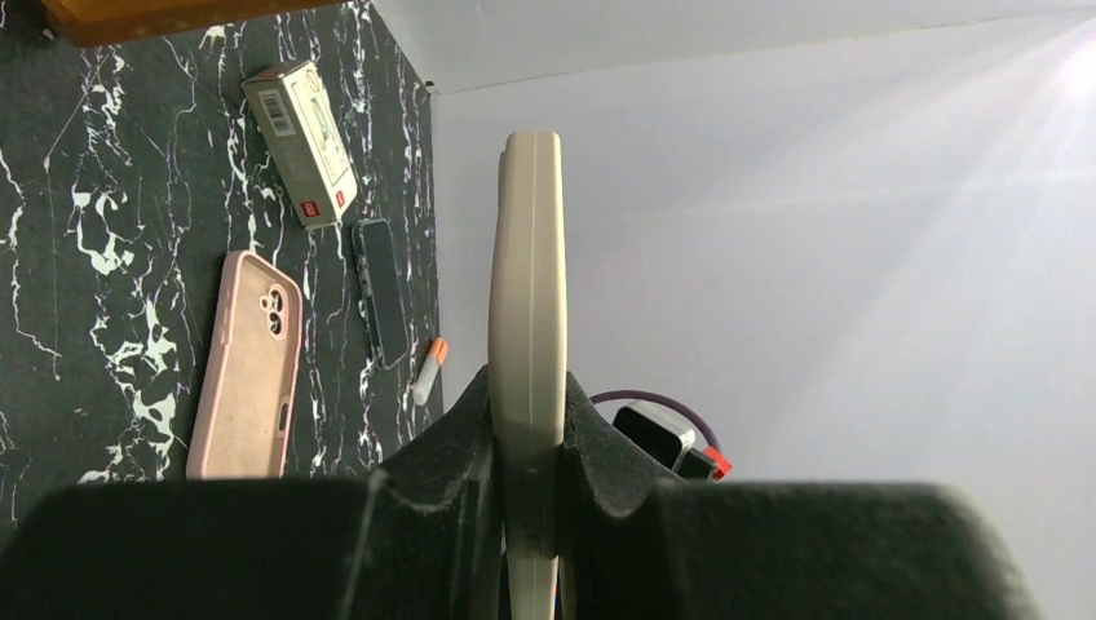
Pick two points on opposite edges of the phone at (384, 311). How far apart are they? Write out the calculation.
Actual size ≈ 15.3 cm
Opposite edges: (368, 219), (394, 364)
Apparent size = √((394 - 368)² + (364 - 219)²) = 147 px
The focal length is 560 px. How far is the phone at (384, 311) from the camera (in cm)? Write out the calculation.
Distance = focal length × actual size / apparent size = 560 × 15.3 / 147 = 58.3 cm
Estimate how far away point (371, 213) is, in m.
0.59
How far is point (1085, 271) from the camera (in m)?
0.71
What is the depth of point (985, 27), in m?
0.78
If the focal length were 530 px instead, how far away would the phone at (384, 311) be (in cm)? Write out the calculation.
Distance = focal length × actual size / apparent size = 530 × 15.3 / 147 = 55.2 cm
